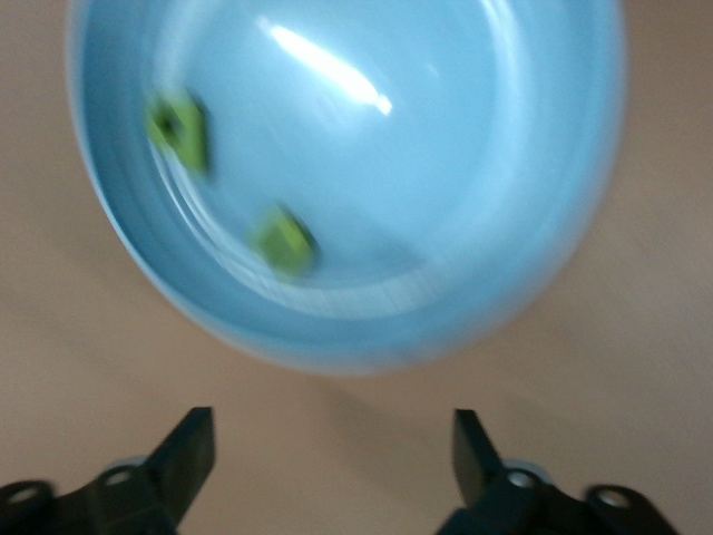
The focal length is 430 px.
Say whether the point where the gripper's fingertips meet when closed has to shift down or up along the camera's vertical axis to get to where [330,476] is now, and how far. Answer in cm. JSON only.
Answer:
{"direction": "down", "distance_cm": 4.2}

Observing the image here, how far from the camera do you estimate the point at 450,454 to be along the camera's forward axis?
0.665 ft

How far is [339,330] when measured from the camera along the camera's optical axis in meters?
0.178

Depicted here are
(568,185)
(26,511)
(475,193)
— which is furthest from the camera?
(475,193)

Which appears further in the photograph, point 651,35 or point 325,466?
point 325,466

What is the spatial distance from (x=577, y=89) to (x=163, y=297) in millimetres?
197

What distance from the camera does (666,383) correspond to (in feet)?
0.576

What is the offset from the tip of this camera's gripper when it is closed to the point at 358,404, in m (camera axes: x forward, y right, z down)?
(0.041, 0.009, 0.000)

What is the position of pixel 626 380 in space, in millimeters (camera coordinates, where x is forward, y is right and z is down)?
(178, 111, 45)

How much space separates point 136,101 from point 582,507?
0.690 feet

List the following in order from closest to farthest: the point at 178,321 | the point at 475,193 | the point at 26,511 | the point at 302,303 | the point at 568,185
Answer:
the point at 26,511 → the point at 568,185 → the point at 475,193 → the point at 302,303 → the point at 178,321

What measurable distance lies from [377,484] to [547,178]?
16.3 centimetres

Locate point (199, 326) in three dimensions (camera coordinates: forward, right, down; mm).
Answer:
(212, -79, 26)

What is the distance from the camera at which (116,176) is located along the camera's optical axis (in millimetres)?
182

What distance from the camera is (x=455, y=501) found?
208 millimetres

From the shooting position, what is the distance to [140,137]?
18.4 centimetres

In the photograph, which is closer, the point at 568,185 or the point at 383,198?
the point at 568,185

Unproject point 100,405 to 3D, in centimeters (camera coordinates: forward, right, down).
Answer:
(23.6, -14.3, 7.3)

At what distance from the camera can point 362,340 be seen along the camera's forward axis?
6.84 inches

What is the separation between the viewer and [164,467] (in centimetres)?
11.6

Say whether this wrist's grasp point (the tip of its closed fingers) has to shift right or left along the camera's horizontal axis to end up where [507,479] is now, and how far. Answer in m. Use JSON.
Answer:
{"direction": "right", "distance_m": 0.047}

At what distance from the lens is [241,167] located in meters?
0.184

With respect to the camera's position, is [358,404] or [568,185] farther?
[358,404]

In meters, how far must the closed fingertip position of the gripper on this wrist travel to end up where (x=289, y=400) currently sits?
0.054

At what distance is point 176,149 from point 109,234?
0.198ft

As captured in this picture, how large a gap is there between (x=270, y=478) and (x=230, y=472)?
2.3 cm

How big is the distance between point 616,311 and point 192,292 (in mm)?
176
